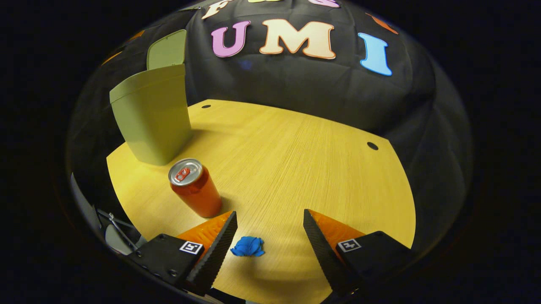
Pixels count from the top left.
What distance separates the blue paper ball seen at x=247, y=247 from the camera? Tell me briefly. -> Maybe 16.9 centimetres.
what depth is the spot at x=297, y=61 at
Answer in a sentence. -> It's roughly 43.3 centimetres from the lens.
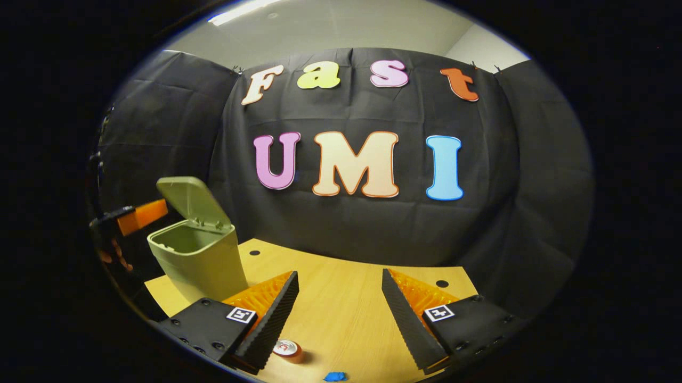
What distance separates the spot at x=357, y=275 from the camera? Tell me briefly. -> Maybe 61.1 centimetres.
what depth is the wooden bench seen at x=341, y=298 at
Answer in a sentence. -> It's roughly 47.8 centimetres from the lens.
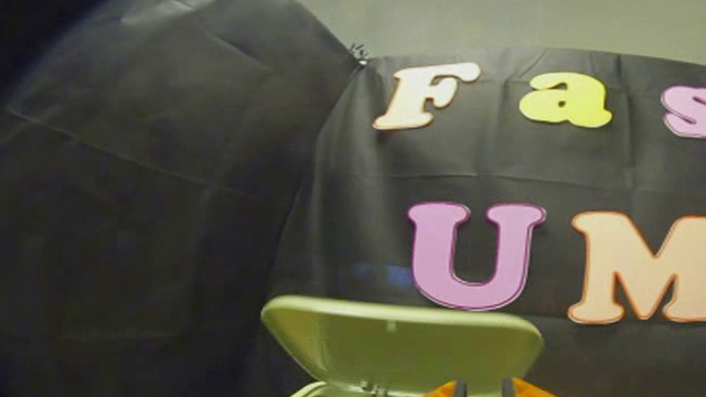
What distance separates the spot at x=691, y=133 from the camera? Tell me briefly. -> Maybe 53.0 centimetres.
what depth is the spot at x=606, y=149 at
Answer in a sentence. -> It's roughly 64.8 centimetres from the lens.
